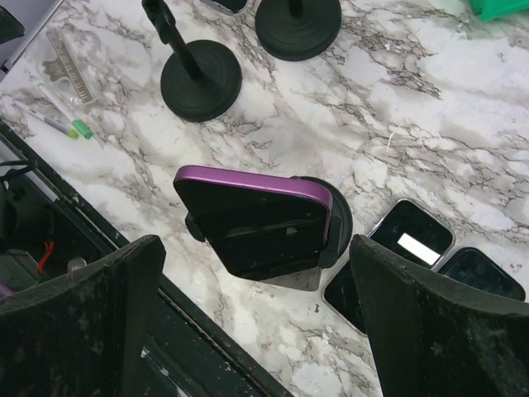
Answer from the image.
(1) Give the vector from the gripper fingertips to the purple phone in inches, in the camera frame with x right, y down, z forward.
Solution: (0.2, -0.4, 0.2)
